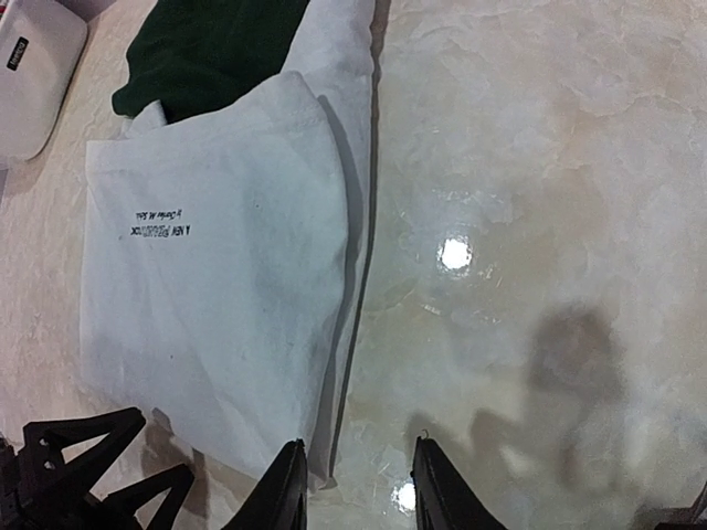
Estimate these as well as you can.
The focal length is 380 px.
<question>quick check: the point at 531,53 or the point at 176,28 closer to cam?</question>
<answer>the point at 531,53</answer>
<question>From the camera, how far is the point at 274,212, in inches?</question>
<answer>approx. 6.8 in</answer>
<question>I'd like the distance from the camera to the point at 567,436. Give it in inches.</question>
<answer>approx. 5.3 in</answer>
<question>The point at 86,308 and the point at 664,367: which of them is farther from the lens?</question>
<answer>the point at 86,308</answer>
<question>How far does the camera sit from the point at 169,158, in inches?</question>
<answer>approx. 8.7 in</answer>
<question>Q: distance between the point at 664,367 and the point at 176,28, in inches?</question>
<answer>approx. 15.9 in</answer>
<question>Between the point at 531,53 and the point at 274,212, how far is it, in inches?</question>
<answer>approx. 6.0 in</answer>
<question>How distant is the point at 169,158 from the point at 86,308, in inches?</question>
<answer>approx. 6.1 in</answer>
